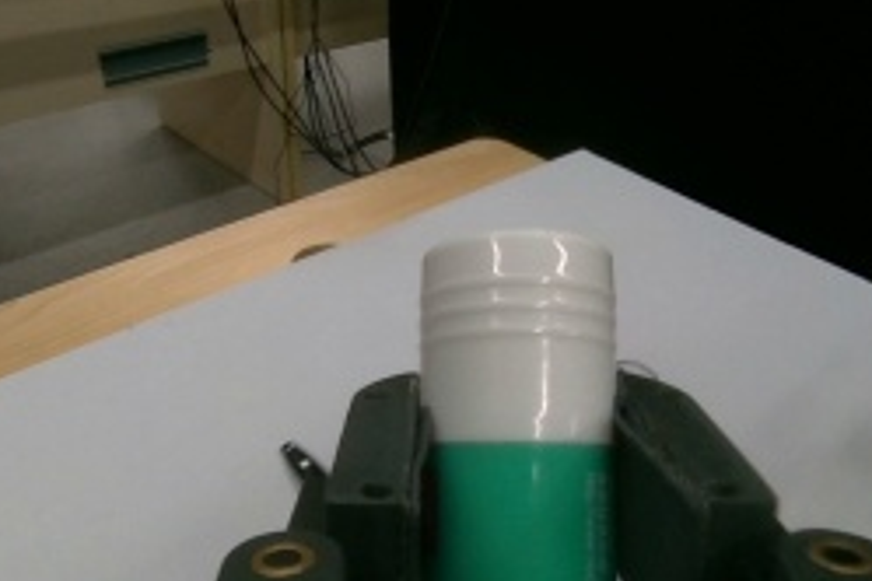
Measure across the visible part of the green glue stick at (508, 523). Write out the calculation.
Actual size ≈ 1.7 cm
Edge pixels: (439, 523), (607, 523)
Size in pixels = 607 - 439 = 168 px
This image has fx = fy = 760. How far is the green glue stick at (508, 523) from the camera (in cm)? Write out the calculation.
Depth = focal length * actual size / size in pixels = 760 * 1.7 / 168 = 7.7 cm
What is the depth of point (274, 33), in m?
1.506
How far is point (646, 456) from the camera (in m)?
0.078
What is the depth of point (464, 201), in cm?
55.8
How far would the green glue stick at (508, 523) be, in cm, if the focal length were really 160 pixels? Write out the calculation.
Depth = focal length * actual size / size in pixels = 160 * 1.7 / 168 = 1.6 cm
